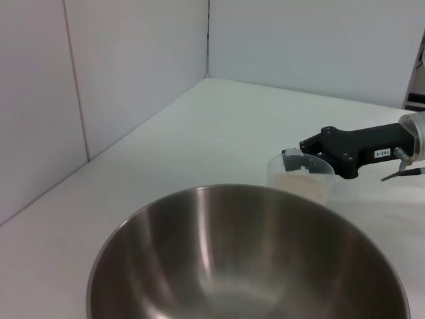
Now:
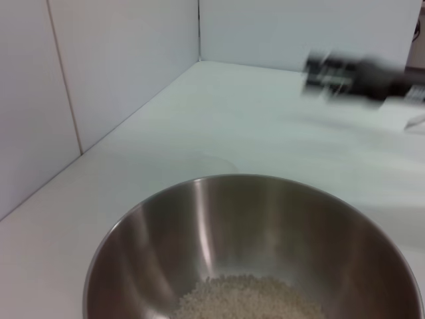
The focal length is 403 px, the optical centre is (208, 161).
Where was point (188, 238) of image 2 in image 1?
[188, 243]
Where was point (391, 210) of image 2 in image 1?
[384, 228]
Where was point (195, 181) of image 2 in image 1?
[198, 189]
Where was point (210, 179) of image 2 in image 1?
[211, 187]
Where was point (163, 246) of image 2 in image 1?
[165, 249]
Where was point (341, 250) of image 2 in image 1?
[334, 261]
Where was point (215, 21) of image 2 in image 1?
[223, 40]
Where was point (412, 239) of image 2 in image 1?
[403, 256]
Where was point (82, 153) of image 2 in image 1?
[89, 160]
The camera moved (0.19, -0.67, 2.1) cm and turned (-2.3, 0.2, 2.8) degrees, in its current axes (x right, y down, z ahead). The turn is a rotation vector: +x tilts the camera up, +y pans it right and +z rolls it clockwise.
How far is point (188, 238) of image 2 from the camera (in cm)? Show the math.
Match in image 1: (188, 243)
Lens distortion: small
Without the rotation = (188, 243) rotated by (2.3, -0.2, -2.8) degrees = (190, 227)
Shift in y = 227 - 238 = -11 px
Pixels from centre = 227 - 161 = 66 px
Depth = (focal length * move down - pixels from centre * move ahead) / shift = (403 * (-0.67) - 66 * 2.1) / (-11) = (-270.01 - 138.6) / (-11) = -408.61 / (-11) = 37.1 cm
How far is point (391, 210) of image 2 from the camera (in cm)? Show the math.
Match in image 1: (384, 228)
Lens distortion: small
Without the rotation = (384, 228) rotated by (2.3, -0.2, -2.8) degrees = (384, 203)
Shift in x = 384 - 391 = -7 px, too small to triangulate
Estimated depth ~ 46.1 cm
